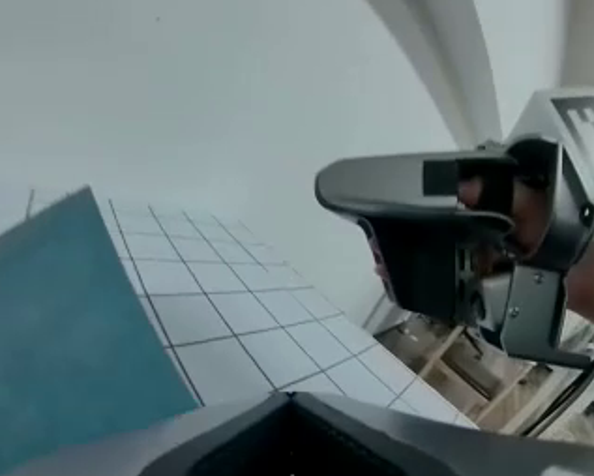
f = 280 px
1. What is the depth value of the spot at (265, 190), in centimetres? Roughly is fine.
63 cm
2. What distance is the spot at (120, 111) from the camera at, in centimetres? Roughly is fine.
37 cm
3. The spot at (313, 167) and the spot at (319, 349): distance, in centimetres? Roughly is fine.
50 cm
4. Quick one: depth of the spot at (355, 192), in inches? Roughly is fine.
6 in
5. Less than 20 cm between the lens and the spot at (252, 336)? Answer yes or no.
no
